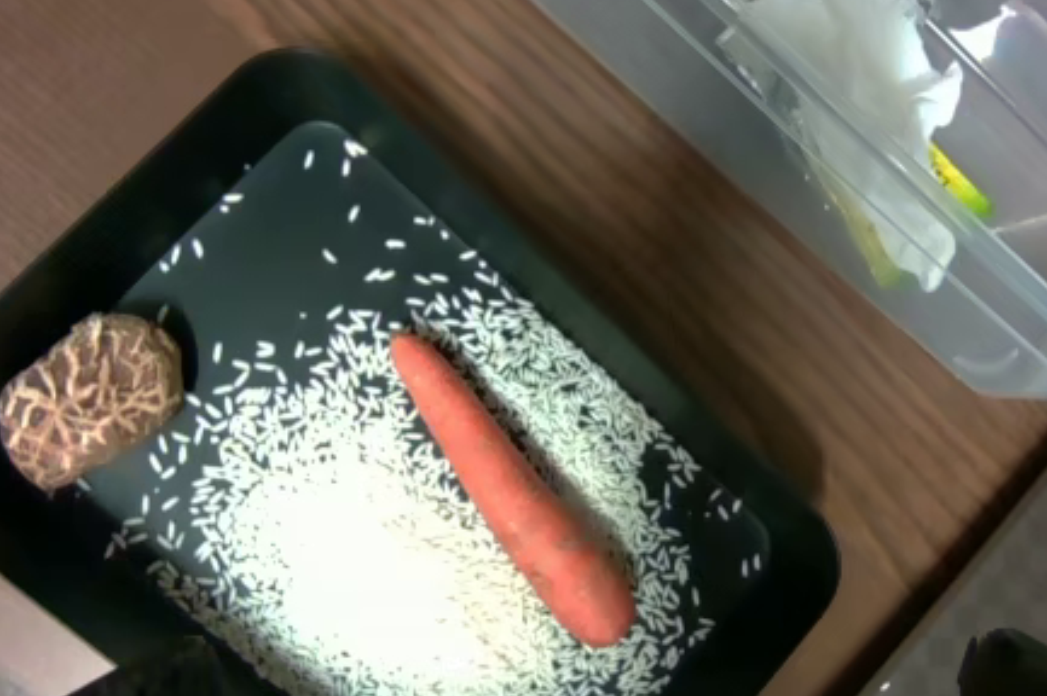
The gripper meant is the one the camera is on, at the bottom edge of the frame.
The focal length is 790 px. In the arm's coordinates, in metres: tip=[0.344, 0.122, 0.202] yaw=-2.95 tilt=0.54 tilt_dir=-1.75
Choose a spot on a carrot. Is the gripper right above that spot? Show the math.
Carrot: pixel (554, 549)
Spot straight below the gripper: (476, 512)
Offset right in the picture ≈ 0.026 m
Offset up in the picture ≈ -0.012 m
Picture right, in the arm's axes = (cos(yaw), sin(yaw)) = (cos(-2.95), sin(-2.95)) = (-0.982, -0.190)
Picture up, in the arm's axes = (-sin(yaw), cos(yaw)) = (0.190, -0.982)
Move = offset right × picture right + offset up × picture up = 0.026 × (-0.982, -0.190) + (-0.012) × (0.190, -0.982) = (-0.028, 0.007) m
Target = tip + move = (0.344, 0.122) + (-0.028, 0.007) = (0.316, 0.129) m
Distance to move = √((-0.028)² + 0.007²) = 0.029 m
Lined up (within 0.02 m)? 0.029 ≥ 0.02, so no
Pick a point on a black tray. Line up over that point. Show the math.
Black tray: pixel (35, 532)
Spot straight below the gripper: (476, 512)
Offset right in the picture ≈ -0.149 m
Offset up in the picture ≈ -0.008 m
Picture right, in the arm's axes = (cos(yaw), sin(yaw)) = (cos(-2.95), sin(-2.95)) = (-0.982, -0.190)
Picture up, in the arm's axes = (-sin(yaw), cos(yaw)) = (0.190, -0.982)
Move = offset right × picture right + offset up × picture up = -0.149 × (-0.982, -0.190) + (-0.008) × (0.190, -0.982) = (0.145, 0.036) m
Target = tip + move = (0.344, 0.122) + (0.145, 0.036) = (0.489, 0.158) m
Distance to move = √(0.145² + 0.036²) = 0.149 m
Lined up before the move (within 0.02 m)? 0.149 ≥ 0.02, so no
